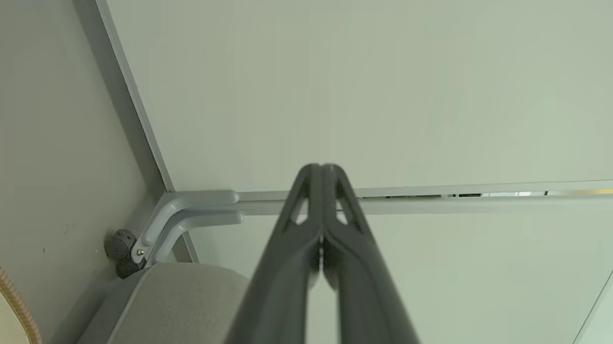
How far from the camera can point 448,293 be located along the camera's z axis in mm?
1111

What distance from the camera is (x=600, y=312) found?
1.110 meters

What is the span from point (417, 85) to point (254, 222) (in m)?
0.544

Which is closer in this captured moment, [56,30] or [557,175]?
[56,30]

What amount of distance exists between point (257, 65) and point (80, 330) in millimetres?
646

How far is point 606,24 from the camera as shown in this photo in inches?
27.47

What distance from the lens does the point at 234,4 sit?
72.4cm

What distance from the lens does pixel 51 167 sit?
69.5 centimetres

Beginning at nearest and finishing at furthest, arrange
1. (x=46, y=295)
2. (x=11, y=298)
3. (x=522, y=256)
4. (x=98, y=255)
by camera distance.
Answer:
(x=11, y=298) < (x=46, y=295) < (x=98, y=255) < (x=522, y=256)

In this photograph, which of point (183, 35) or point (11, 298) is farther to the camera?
point (183, 35)

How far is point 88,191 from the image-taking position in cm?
79.3

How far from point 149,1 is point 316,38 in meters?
0.327

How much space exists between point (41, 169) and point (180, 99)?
11.86 inches

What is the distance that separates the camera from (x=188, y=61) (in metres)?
0.786

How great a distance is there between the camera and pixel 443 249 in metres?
1.023

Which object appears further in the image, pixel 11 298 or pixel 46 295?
pixel 46 295

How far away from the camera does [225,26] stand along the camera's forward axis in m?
0.746

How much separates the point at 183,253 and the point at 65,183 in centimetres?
43.2

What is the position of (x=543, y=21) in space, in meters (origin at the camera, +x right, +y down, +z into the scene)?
(0.452, -0.289, 0.706)

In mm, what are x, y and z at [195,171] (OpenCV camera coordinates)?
(-274, -2, 938)

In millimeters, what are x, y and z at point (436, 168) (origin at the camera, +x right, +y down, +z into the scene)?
(313, -9, 900)

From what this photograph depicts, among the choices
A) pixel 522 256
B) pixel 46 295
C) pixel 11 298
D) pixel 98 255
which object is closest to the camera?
pixel 11 298

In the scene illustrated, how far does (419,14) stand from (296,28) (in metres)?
0.237
